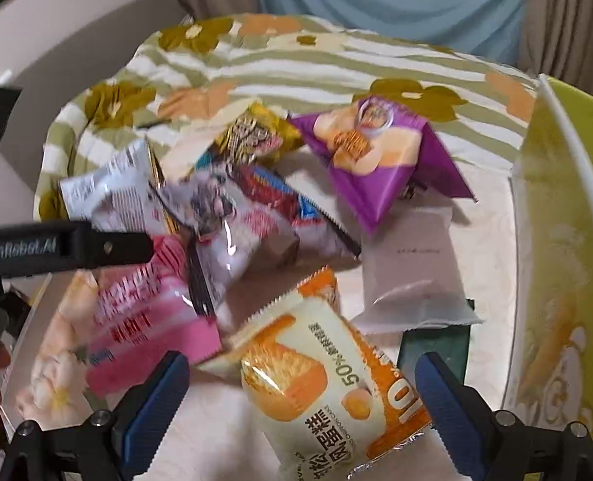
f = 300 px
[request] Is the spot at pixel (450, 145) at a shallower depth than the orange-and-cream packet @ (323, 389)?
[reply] No.
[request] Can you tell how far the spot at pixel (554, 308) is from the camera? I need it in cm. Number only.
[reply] 11.6
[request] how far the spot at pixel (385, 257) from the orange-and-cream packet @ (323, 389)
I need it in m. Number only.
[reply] 0.094
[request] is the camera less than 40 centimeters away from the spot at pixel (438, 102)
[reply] No.
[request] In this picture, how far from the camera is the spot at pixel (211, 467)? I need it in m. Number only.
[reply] 0.150
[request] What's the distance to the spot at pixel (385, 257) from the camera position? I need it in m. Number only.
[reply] 0.184
